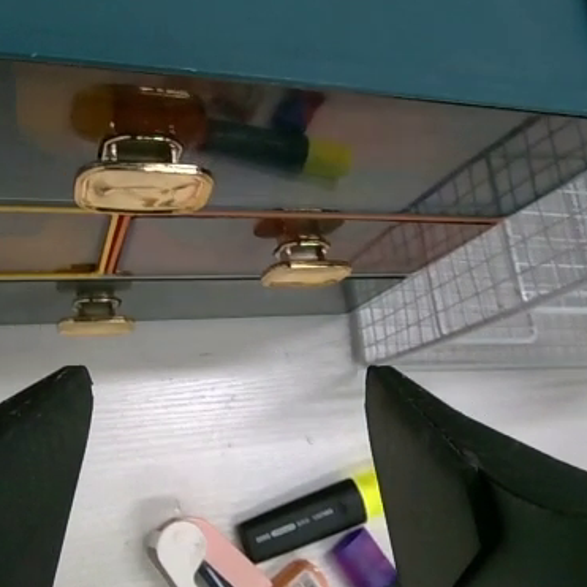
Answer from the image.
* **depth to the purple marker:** 351 millimeters
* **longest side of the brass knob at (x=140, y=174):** 35 millimeters
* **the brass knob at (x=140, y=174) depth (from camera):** 166 millimeters
